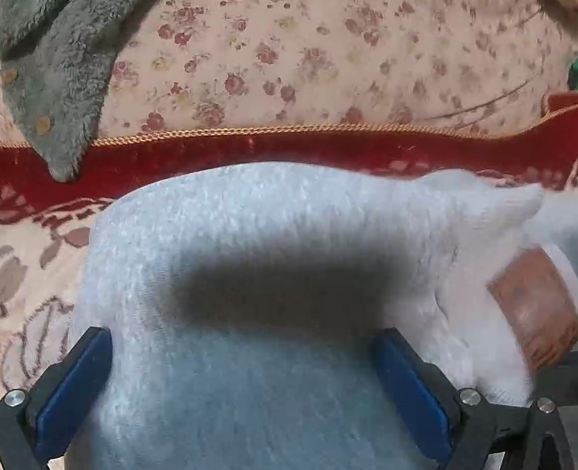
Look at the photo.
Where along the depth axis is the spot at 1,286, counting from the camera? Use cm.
roughly 19.1 cm

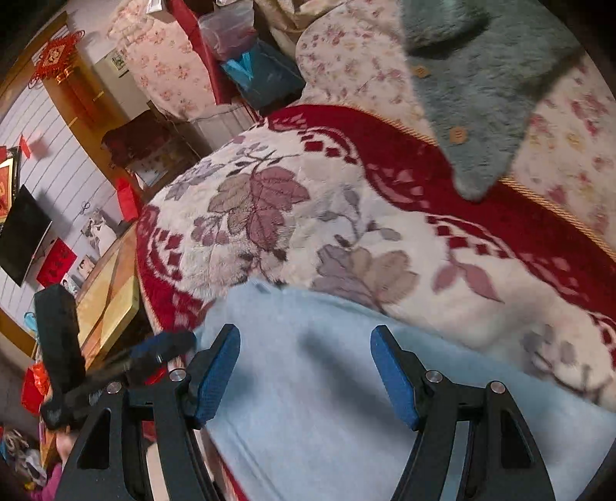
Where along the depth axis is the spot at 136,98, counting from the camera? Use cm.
roughly 87.1 cm

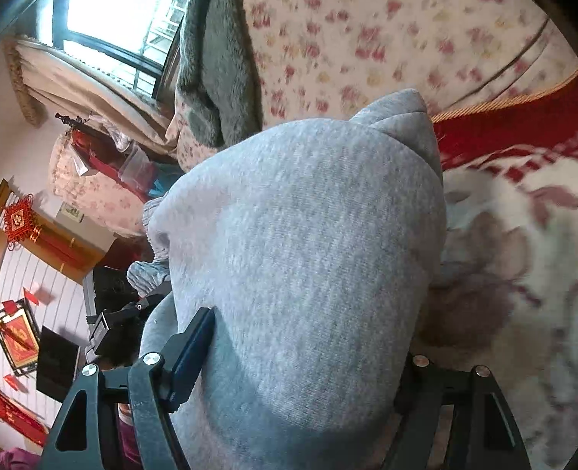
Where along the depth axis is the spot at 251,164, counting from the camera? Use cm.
roughly 10.6 cm

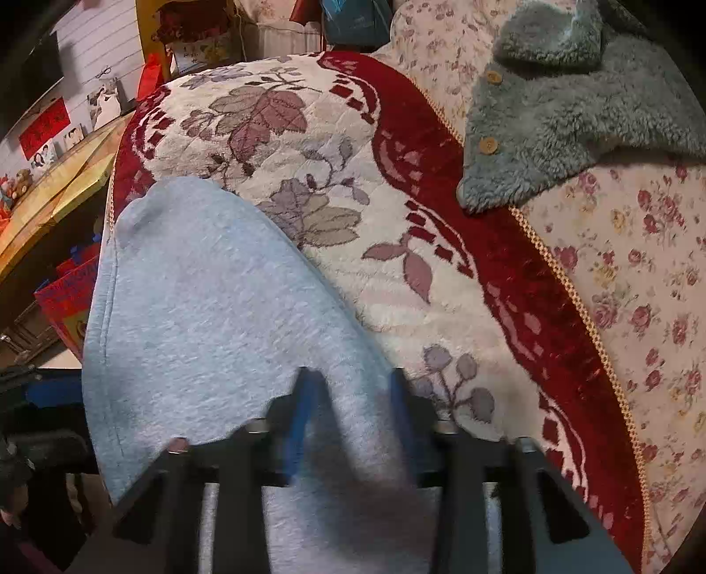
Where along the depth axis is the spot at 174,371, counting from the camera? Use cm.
roughly 13.7 cm

